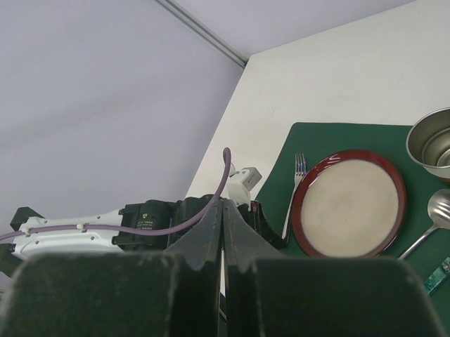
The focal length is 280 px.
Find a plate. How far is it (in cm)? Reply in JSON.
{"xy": [349, 207], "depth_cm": 44.8}
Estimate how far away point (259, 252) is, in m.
0.08
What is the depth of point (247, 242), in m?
0.09
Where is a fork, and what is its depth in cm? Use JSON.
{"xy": [300, 163], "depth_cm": 58.2}
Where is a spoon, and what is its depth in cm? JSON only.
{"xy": [439, 201], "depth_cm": 34.1}
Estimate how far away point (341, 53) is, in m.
0.62
